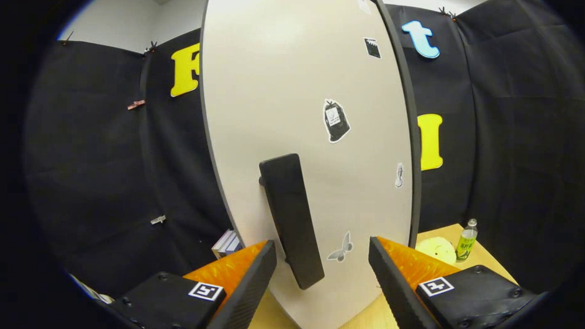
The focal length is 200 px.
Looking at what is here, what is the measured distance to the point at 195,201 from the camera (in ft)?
2.848

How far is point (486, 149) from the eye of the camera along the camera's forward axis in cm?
68.2

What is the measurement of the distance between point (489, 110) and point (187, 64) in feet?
4.943

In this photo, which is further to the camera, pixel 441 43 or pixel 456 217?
pixel 456 217

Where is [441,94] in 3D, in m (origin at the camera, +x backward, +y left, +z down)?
(-0.739, -0.712, -0.390)

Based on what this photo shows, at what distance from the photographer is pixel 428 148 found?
821mm

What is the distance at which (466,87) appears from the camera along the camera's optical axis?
0.687 meters

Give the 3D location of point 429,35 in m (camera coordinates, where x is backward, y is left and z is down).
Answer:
(-0.649, -0.671, -0.766)

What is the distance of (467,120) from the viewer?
2.414 ft

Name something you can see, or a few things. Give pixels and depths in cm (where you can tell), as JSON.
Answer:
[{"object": "shoe cabinet", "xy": [291, 80]}, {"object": "long dark handle", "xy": [291, 220]}, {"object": "small green bottle", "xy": [466, 241], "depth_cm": 43.3}]

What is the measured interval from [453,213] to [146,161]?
5.496ft

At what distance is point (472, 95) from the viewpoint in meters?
0.690

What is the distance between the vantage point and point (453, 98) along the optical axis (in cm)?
72.7

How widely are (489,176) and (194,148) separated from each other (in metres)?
1.457

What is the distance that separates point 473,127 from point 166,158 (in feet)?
5.125

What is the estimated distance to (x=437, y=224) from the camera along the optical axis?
0.901 metres

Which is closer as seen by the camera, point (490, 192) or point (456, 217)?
point (490, 192)
